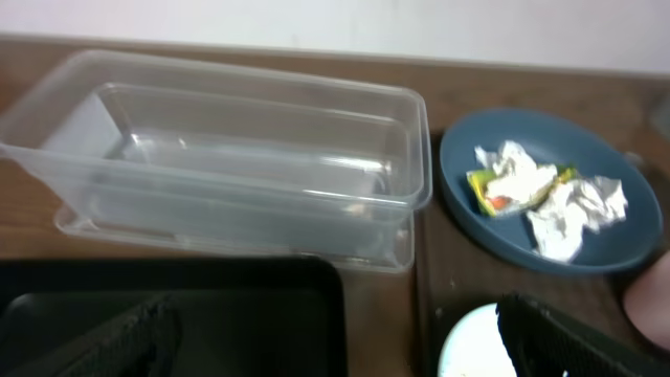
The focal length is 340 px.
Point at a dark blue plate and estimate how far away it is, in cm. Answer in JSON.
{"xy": [557, 141], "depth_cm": 38.3}
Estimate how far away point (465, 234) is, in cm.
33.3
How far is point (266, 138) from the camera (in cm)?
38.1
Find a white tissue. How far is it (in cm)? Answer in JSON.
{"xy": [584, 204], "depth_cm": 32.1}
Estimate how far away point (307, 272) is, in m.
0.272
